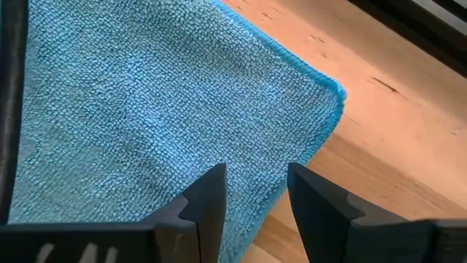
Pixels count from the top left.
To point right at the bright blue microfiber towel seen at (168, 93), I need to shift 42 mm left and 34 mm up.
Along where the gripper points, the separation between its tips and the bright blue microfiber towel is 11 mm.
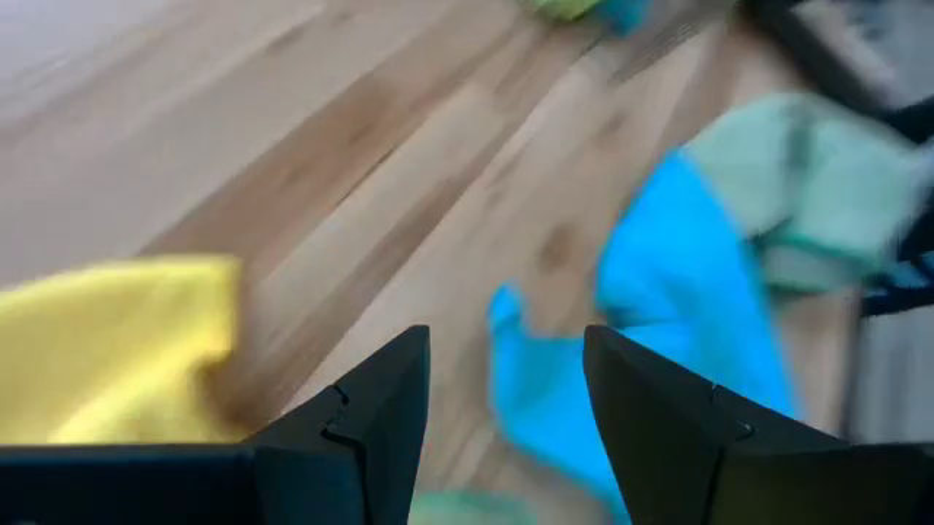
Along where the gripper points, the separation between its tips and the yellow cloth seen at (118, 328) is 64 mm.
